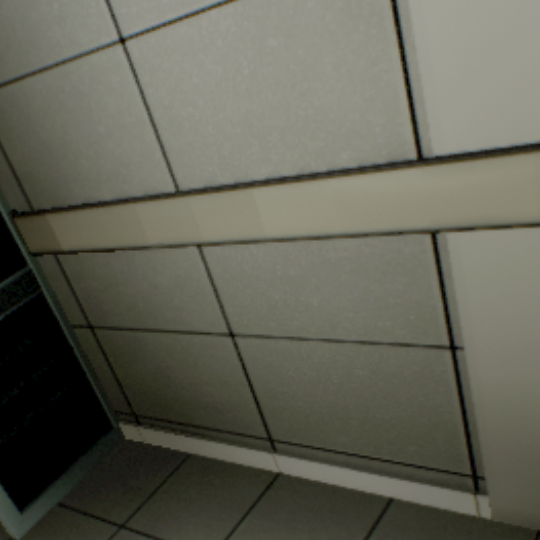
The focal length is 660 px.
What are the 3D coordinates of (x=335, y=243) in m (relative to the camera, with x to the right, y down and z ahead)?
(0.18, -0.06, 1.92)

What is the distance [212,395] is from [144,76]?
1.20m

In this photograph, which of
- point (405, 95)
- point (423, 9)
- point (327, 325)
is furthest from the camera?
point (327, 325)

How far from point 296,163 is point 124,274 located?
0.96m

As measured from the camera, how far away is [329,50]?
1676 millimetres

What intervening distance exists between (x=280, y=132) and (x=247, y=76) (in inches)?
6.3

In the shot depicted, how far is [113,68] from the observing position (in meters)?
2.07

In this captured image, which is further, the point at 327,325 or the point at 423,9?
the point at 327,325

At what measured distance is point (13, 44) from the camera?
226 centimetres

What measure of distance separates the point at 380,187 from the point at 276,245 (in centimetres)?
44

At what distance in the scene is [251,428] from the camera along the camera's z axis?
101 inches

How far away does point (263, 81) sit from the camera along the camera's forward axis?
1810mm

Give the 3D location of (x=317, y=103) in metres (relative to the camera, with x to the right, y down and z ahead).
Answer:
(0.11, -0.39, 1.75)

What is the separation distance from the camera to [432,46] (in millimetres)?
1522

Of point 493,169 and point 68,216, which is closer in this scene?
point 493,169

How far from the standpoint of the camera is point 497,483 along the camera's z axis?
1963 millimetres

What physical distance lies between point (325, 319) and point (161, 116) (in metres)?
0.78

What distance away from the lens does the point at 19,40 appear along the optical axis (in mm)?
2233

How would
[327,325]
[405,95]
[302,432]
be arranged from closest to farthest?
[405,95] < [327,325] < [302,432]

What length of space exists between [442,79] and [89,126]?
1.19 metres

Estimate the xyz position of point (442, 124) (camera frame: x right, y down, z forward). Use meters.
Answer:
(0.38, -0.30, 1.58)

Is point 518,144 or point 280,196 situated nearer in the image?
point 518,144

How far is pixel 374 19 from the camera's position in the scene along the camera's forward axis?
159 centimetres
